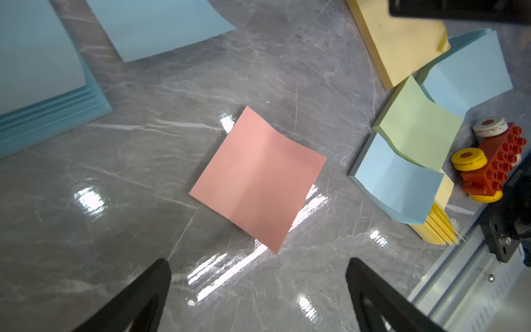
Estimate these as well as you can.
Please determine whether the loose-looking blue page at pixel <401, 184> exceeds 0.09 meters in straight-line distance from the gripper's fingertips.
yes
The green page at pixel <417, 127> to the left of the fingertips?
no
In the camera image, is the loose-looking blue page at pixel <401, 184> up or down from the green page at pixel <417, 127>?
down
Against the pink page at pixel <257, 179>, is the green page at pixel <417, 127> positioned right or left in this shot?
right
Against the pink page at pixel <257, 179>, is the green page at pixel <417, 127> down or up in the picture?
up
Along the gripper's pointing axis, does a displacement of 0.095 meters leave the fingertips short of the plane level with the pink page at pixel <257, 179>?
no
